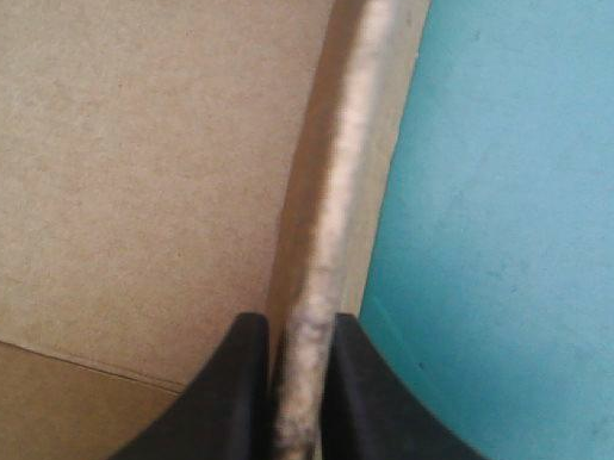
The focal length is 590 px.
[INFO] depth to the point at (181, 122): 7.5 inches
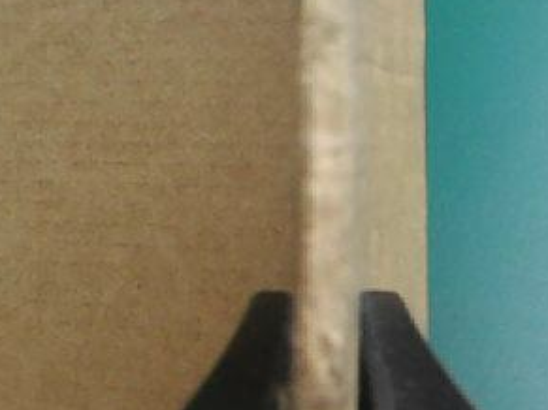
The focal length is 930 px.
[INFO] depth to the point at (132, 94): 6.7 inches
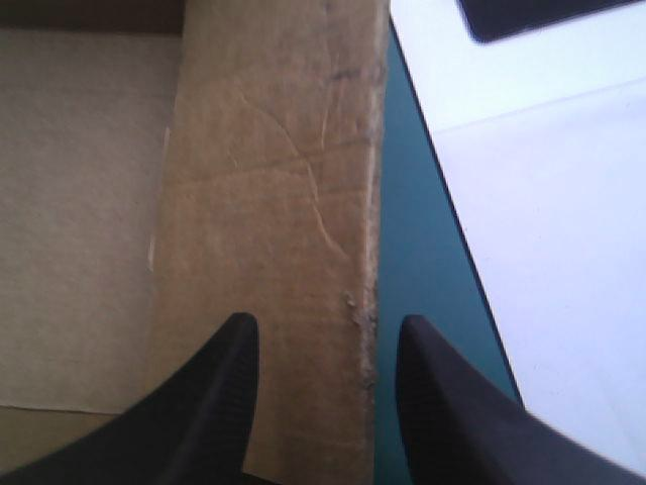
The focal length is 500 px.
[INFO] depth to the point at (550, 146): 9.6 inches
